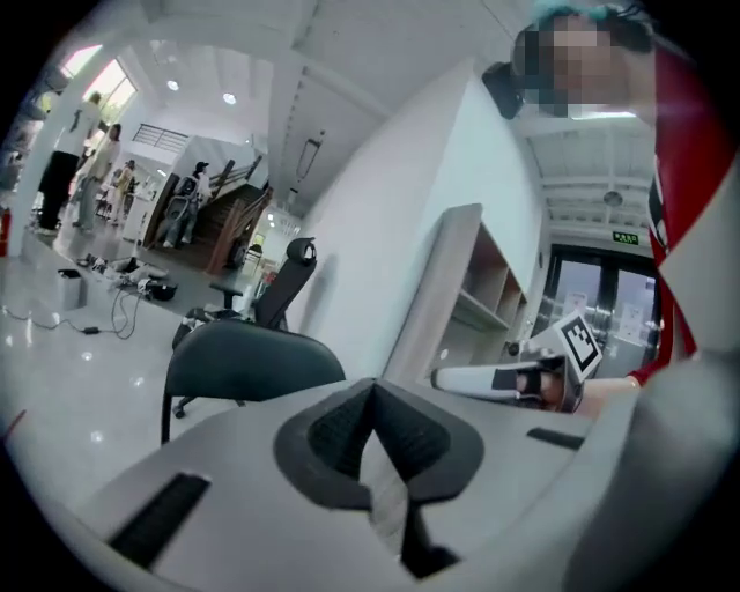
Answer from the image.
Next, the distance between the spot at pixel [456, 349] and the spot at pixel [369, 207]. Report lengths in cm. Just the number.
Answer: 83.8
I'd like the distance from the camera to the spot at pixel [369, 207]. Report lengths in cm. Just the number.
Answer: 86.9
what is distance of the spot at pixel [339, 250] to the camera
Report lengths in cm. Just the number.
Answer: 102.3
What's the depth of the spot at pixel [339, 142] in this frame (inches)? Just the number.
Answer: 81.8
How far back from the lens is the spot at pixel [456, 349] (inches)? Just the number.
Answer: 29.5
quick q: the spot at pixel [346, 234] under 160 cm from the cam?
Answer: Yes
